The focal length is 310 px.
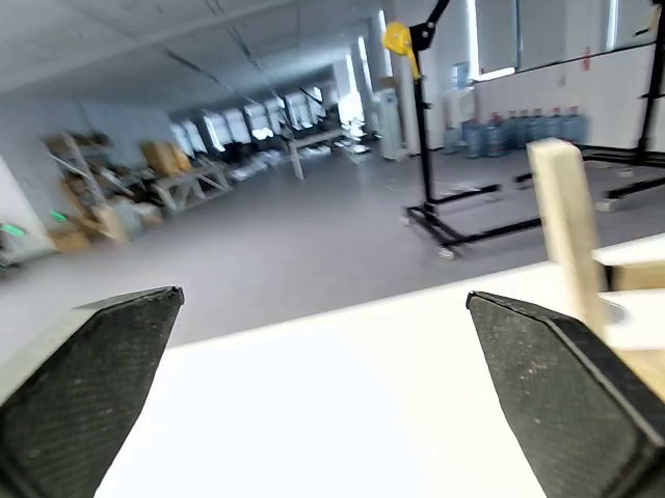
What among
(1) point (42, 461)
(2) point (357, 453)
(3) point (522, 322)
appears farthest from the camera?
(2) point (357, 453)

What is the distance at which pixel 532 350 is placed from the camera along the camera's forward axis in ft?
0.22

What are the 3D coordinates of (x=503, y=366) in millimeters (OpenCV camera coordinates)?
(42, 23, 78)

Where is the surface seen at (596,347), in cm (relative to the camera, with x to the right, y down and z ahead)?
(4.9, 1.4, 5.8)

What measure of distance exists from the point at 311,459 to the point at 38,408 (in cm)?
30.8

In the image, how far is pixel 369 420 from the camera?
332 mm

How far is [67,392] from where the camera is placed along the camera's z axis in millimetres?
55

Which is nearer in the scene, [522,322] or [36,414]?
[36,414]

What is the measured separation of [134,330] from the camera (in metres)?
0.07

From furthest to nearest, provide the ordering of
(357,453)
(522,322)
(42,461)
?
(357,453) → (522,322) → (42,461)

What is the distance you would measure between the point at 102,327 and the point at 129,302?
0.40 inches

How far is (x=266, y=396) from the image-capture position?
395 millimetres

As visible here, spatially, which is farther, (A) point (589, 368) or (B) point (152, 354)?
(B) point (152, 354)

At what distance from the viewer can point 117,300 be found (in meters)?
0.07

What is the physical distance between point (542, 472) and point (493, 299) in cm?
3.9

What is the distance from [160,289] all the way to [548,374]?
95 mm

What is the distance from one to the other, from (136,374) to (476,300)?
3.57 inches

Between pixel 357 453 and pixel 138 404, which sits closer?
pixel 138 404

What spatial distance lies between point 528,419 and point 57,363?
0.09 meters

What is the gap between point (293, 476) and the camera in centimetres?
29.9

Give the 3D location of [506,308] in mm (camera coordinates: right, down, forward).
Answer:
(42, 9, 76)

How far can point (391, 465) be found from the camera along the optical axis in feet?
0.93

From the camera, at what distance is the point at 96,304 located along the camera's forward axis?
2.68 inches
